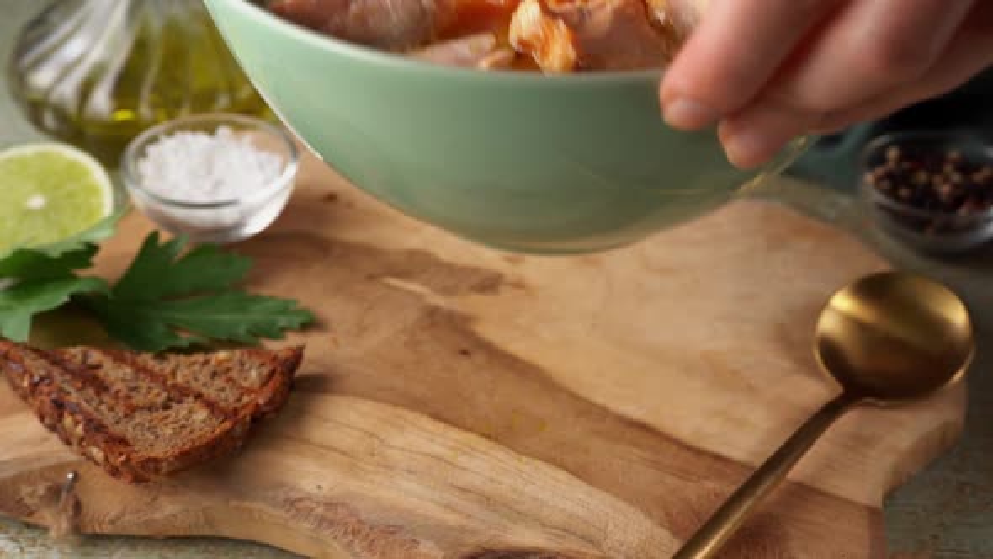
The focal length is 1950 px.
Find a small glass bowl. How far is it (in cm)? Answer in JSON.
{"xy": [219, 211], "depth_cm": 62.4}
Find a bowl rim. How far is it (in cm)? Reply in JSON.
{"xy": [219, 122], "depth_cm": 67.2}
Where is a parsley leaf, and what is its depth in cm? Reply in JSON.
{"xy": [189, 300], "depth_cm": 59.5}
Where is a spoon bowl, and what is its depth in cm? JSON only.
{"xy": [894, 337], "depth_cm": 58.4}
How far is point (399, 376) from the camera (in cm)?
57.5
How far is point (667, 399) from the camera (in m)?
0.570
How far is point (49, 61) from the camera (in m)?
0.735
